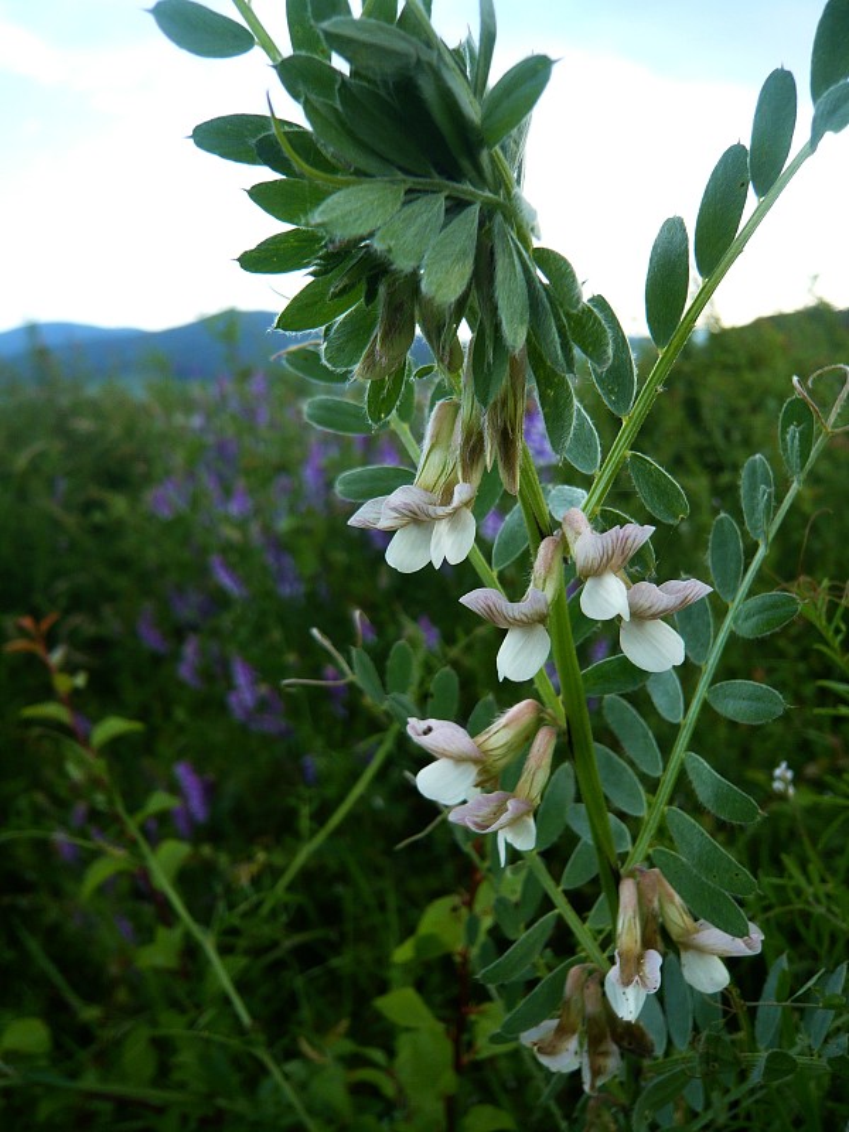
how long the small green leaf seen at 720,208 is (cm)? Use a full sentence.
Judging from the image, the small green leaf seen at 720,208 is about 2 cm long.
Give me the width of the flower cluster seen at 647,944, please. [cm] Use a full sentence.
The span of the flower cluster seen at 647,944 from edge to edge is 2 cm.
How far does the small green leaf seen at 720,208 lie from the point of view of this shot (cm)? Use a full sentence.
In this image, the depth of the small green leaf seen at 720,208 is roughly 21 cm.
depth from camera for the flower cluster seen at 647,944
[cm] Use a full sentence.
From the lens, the flower cluster seen at 647,944 is about 22 cm away.
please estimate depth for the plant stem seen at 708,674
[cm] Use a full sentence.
The estimated depth of the plant stem seen at 708,674 from the camera is 24 cm.
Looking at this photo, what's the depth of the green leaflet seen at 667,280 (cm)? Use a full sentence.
Judging by eye, the green leaflet seen at 667,280 is 21 cm from the camera.
